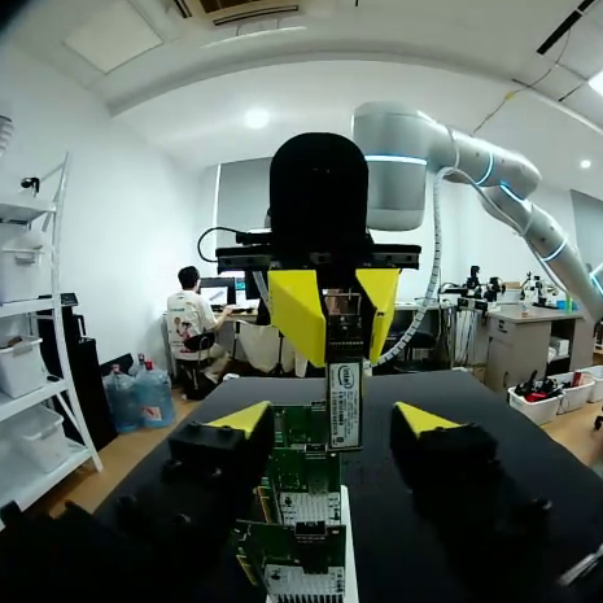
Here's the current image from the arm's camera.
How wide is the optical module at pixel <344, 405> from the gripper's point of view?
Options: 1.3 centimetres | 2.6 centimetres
1.3 centimetres
